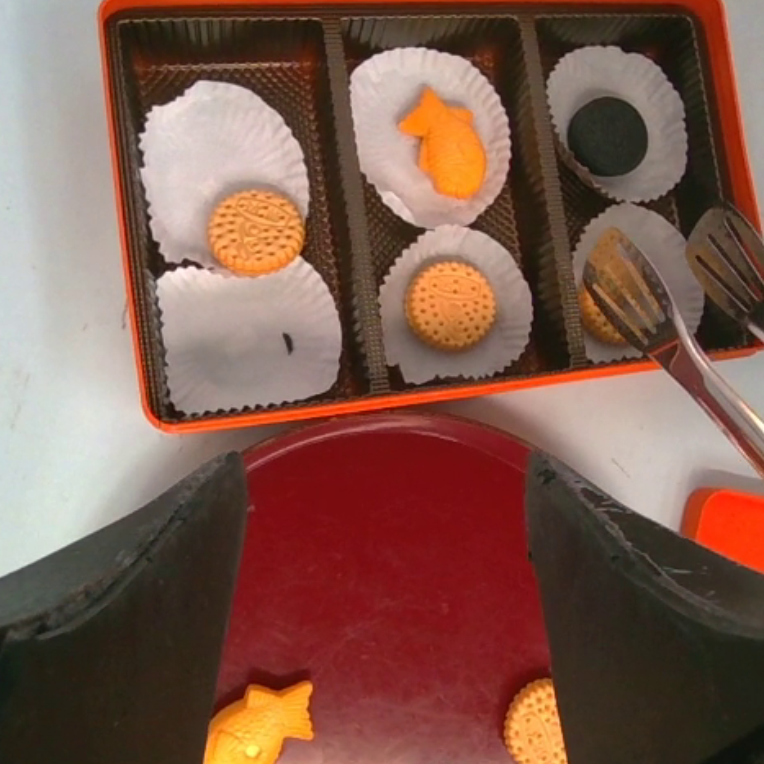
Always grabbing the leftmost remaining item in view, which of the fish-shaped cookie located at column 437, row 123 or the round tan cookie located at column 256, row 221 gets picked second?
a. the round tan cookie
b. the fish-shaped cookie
b
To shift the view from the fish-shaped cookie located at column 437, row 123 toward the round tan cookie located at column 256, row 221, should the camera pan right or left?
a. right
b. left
b
